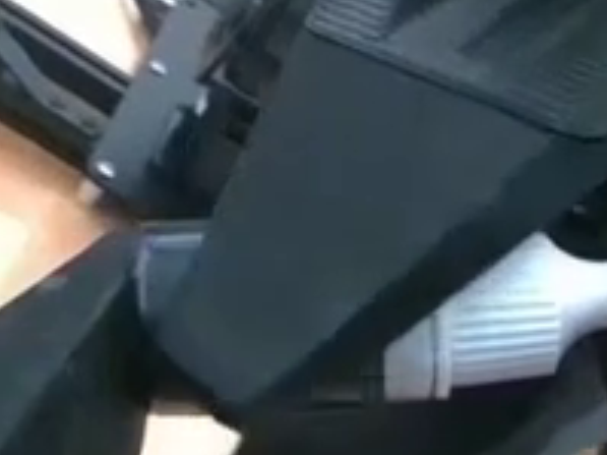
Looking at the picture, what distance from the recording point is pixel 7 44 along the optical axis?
527 millimetres

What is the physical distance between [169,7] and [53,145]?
0.17 meters

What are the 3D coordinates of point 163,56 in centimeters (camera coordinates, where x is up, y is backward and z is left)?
(10.9, -62.1, 9.0)

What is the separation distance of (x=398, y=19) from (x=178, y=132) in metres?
0.48

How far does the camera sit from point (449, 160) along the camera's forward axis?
0.302ft

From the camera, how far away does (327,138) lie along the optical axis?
0.316 feet

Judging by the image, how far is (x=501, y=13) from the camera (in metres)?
0.10

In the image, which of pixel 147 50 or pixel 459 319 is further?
pixel 147 50

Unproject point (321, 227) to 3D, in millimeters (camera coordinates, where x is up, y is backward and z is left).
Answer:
(0, -93, -2)

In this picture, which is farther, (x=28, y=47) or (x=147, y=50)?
(x=147, y=50)

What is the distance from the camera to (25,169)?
0.53 m

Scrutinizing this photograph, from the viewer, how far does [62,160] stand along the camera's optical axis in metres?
0.55

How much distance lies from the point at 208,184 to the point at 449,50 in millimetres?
463

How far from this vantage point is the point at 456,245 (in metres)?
0.09

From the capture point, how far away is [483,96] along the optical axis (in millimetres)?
95

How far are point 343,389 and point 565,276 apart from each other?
0.077 ft

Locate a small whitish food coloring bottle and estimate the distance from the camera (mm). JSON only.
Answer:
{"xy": [510, 322], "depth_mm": 91}
